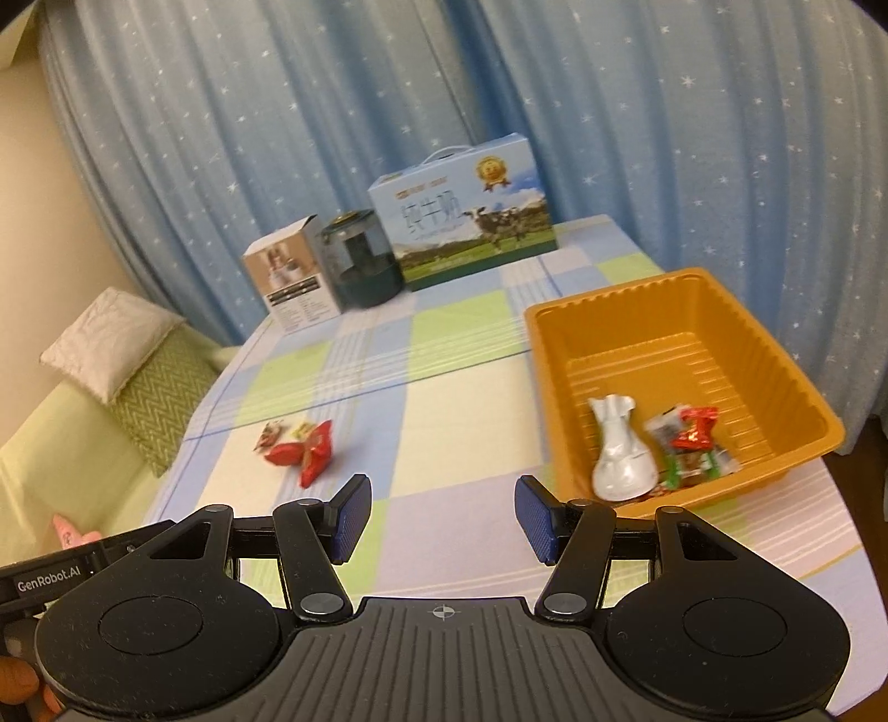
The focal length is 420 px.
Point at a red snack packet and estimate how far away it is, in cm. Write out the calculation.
Location: (319, 445)
Opposite edges: (313, 480), (322, 423)
Apparent size = sqrt((322 - 313)^2 + (480 - 423)^2) = 58 px
Physical size ≈ 6.4 cm
Distance = focal length * physical size / apparent size = 420 * 6.4 / 58 = 46.3 cm
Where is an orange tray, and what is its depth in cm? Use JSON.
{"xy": [667, 339], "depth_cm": 41.7}
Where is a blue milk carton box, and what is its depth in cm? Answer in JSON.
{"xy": [467, 211], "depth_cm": 64.9}
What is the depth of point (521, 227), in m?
0.662
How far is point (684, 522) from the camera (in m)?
0.077
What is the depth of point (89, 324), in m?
1.057
